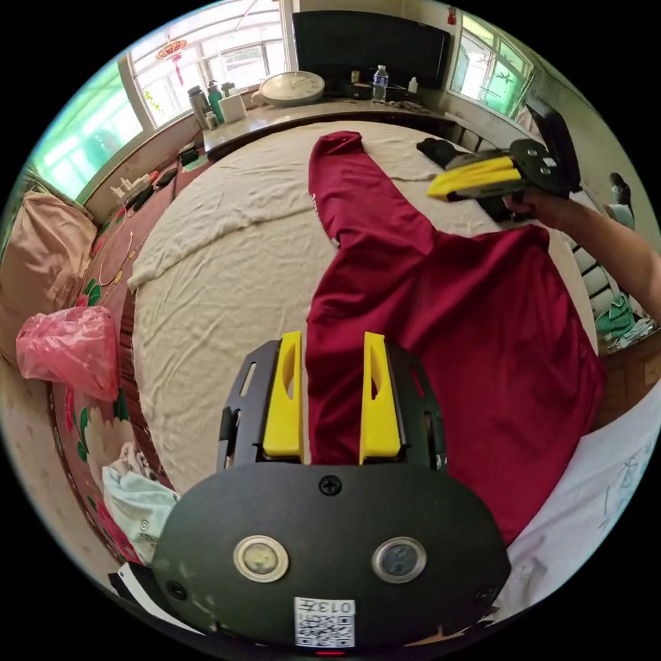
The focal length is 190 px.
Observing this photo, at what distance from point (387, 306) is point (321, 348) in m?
0.091

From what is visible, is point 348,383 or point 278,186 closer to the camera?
point 348,383

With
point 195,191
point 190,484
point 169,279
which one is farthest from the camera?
point 195,191

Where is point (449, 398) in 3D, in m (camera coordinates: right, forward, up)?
(0.143, 0.205, -0.077)

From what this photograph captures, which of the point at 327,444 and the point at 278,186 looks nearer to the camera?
the point at 327,444

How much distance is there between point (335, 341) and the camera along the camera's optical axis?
0.682 ft

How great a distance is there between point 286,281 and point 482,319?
28.7cm

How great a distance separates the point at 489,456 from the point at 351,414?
0.692ft

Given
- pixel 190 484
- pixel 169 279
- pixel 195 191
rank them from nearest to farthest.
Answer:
pixel 190 484 < pixel 169 279 < pixel 195 191

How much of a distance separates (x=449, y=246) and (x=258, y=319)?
295mm

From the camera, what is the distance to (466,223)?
0.295 meters

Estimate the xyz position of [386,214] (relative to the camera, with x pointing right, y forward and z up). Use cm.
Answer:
(8.9, 28.0, 20.2)

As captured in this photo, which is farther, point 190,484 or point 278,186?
point 278,186

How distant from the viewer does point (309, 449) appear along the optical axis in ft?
0.632

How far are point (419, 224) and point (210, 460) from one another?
1.508 feet

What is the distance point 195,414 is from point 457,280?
405mm

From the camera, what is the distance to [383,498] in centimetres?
4.2

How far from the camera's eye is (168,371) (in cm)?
22.3

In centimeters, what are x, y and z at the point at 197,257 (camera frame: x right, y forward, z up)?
(-23.7, 27.4, 13.6)

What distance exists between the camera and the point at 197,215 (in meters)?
0.307

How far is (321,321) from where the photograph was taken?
8.42 inches

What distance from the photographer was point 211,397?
215 millimetres

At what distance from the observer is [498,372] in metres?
0.212
